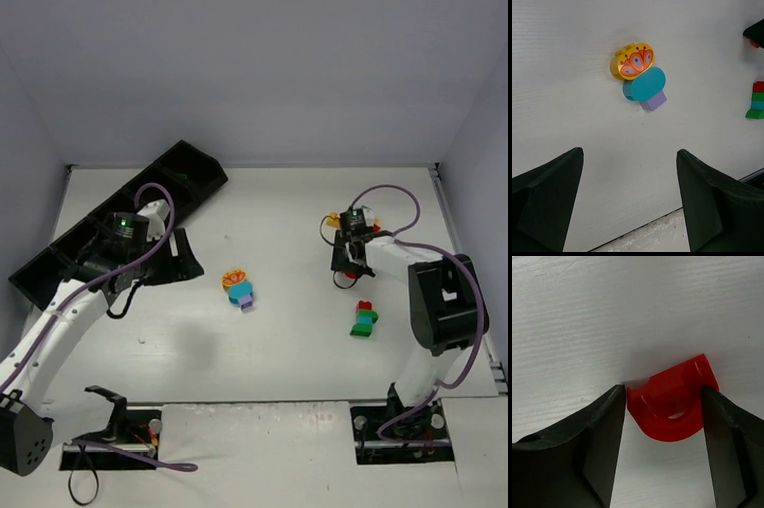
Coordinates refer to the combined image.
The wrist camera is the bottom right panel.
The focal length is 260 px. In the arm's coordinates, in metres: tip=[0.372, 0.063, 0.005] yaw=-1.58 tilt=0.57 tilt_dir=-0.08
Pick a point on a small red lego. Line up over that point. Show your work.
Small red lego: pixel (671, 404)
Where the gripper would land: (662, 390)
Gap right in the picture ≈ 0.005 m
Gap up in the picture ≈ -0.006 m
Picture right, in the arm's axes = (cos(yaw), sin(yaw)) = (cos(-1.58), sin(-1.58)) = (-0.009, -1.000)
Picture up, in the arm's axes = (-sin(yaw), cos(yaw)) = (1.000, -0.009)
Move = gap right × picture right + gap up × picture up = 0.005 × (-0.009, -1.000) + (-0.006) × (1.000, -0.009) = (-0.006, -0.005) m
Goal = tip + move = (0.372, 0.063) + (-0.006, -0.005) = (0.366, 0.058) m
Distance to move = √((-0.006)² + (-0.005)²) = 0.008 m
Lined up before the move (within 0.02 m)? 0.008 < 0.02, so yes
